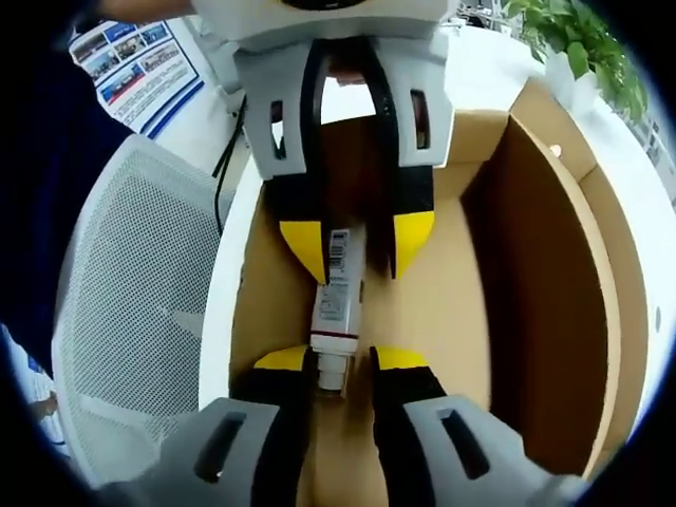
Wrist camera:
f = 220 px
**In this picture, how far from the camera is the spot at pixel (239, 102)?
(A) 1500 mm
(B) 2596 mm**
A

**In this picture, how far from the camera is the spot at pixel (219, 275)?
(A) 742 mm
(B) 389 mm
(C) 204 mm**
C

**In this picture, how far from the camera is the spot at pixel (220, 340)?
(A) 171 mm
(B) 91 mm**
A

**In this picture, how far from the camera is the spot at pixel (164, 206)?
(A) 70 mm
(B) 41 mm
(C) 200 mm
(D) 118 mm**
C

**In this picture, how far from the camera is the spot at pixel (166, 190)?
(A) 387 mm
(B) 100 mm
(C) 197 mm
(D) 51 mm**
C

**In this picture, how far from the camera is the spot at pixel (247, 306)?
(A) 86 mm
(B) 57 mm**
A

